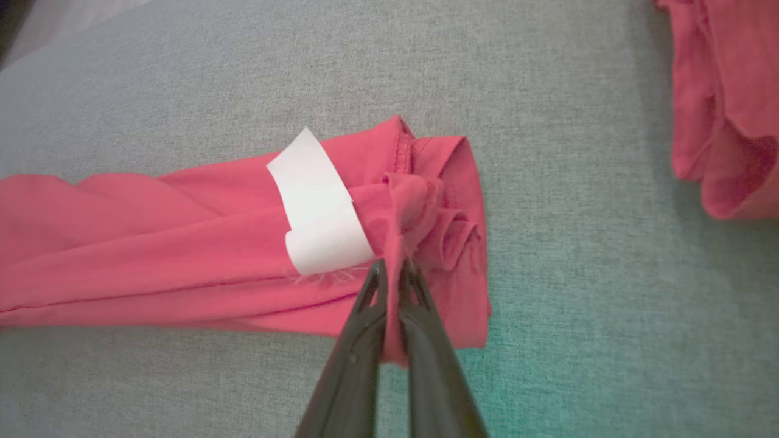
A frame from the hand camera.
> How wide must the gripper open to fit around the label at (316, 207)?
2.6 centimeters
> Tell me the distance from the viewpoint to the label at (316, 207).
11.6 centimeters
